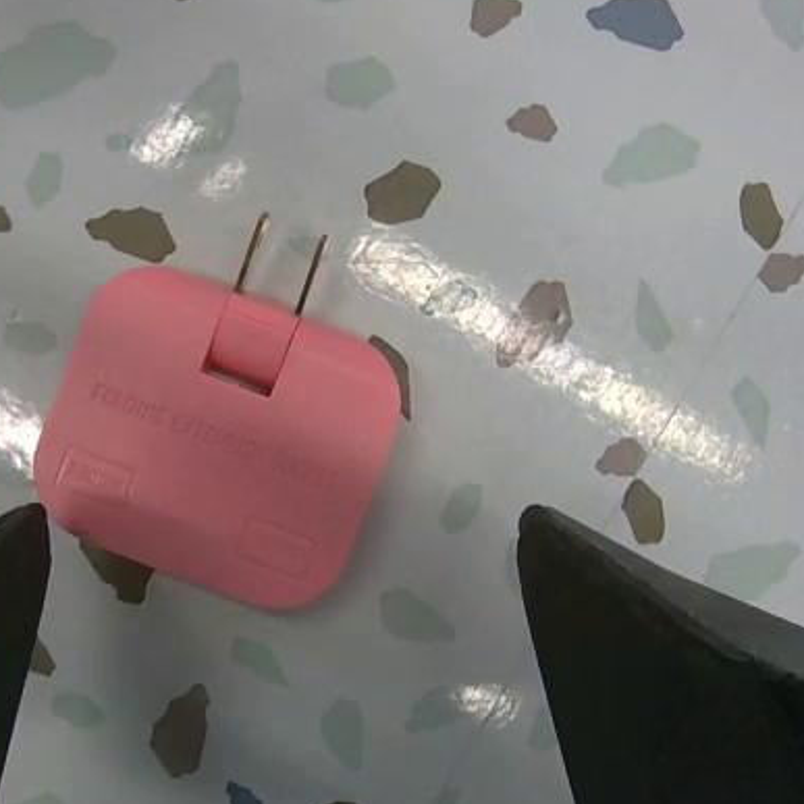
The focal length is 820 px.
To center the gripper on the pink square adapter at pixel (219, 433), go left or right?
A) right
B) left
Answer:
B
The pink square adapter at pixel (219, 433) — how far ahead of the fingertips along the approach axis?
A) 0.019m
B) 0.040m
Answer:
A
